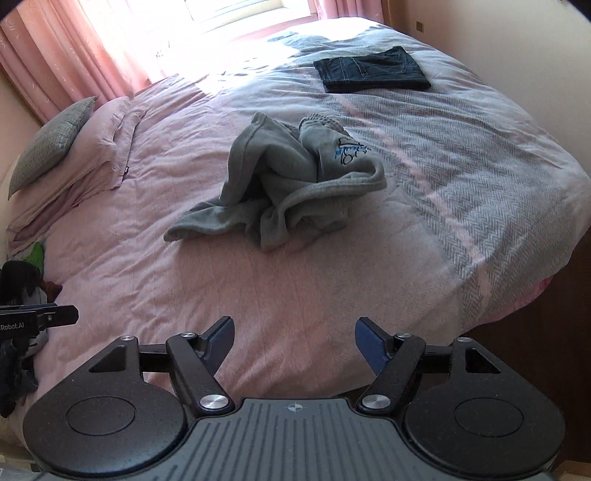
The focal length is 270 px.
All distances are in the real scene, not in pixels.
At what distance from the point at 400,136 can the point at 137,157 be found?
833 millimetres

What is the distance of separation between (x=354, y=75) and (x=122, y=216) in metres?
0.81

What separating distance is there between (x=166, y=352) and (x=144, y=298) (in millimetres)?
512

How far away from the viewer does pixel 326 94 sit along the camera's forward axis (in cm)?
71.2

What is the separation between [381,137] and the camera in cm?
58.1

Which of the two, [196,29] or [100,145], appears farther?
[196,29]

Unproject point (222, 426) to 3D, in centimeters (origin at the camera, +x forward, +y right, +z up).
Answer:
(4.9, -1.6, -3.6)

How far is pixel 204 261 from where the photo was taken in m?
0.51

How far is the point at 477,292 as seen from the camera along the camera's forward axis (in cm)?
36.6

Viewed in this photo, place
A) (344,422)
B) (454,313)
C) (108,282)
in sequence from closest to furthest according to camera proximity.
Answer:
(344,422) → (454,313) → (108,282)

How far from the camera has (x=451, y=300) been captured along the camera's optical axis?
0.37m

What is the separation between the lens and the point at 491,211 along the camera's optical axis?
425 millimetres

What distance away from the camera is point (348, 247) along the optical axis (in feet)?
1.46

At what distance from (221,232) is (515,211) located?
0.58 metres

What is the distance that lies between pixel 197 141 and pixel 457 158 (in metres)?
0.71

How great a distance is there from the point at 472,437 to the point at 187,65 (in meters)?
2.12

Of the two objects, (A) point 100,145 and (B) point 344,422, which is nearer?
(B) point 344,422

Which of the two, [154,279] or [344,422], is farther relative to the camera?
[154,279]

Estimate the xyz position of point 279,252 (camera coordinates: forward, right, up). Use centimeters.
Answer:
(47.3, -3.0, 0.5)

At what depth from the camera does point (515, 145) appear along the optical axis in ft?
1.56

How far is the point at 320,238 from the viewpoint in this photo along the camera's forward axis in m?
0.46

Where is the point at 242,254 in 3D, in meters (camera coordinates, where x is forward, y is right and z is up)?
(0.492, -0.099, 0.001)

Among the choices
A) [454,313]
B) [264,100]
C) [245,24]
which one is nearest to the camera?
[454,313]
